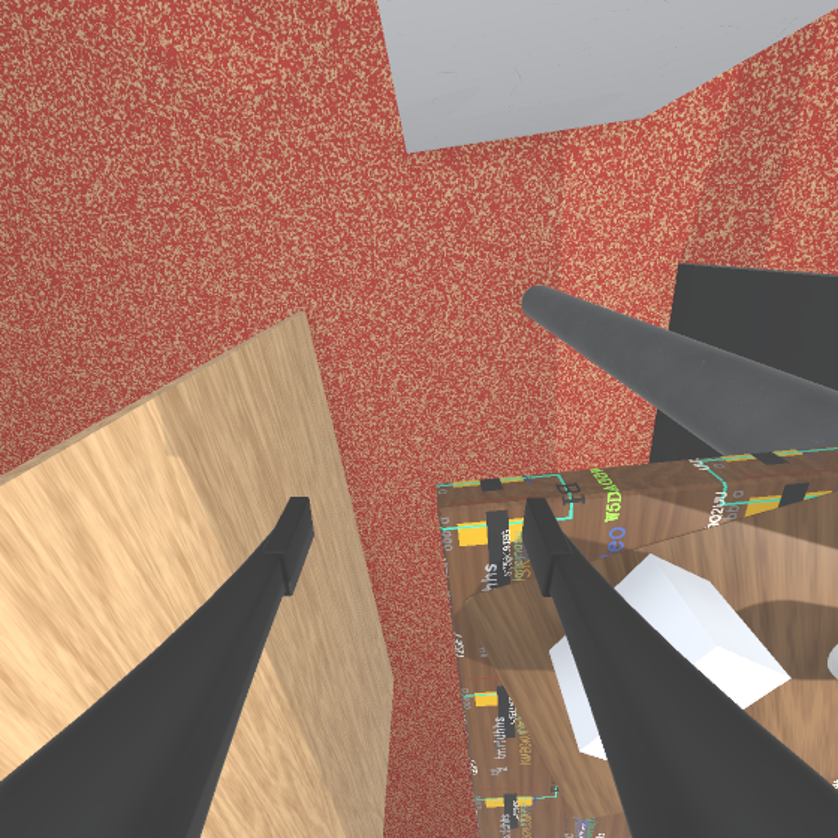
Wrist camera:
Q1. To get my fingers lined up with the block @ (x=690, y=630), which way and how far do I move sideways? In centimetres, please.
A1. 14.0 cm to the right

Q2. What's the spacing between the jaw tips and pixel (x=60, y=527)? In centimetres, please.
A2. 39.7 cm

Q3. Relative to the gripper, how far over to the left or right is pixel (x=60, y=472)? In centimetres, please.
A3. 33.0 cm to the left

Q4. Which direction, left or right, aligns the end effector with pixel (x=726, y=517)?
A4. right

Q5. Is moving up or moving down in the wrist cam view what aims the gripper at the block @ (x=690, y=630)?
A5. down

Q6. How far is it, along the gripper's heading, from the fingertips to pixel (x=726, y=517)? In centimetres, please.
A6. 7.8 cm

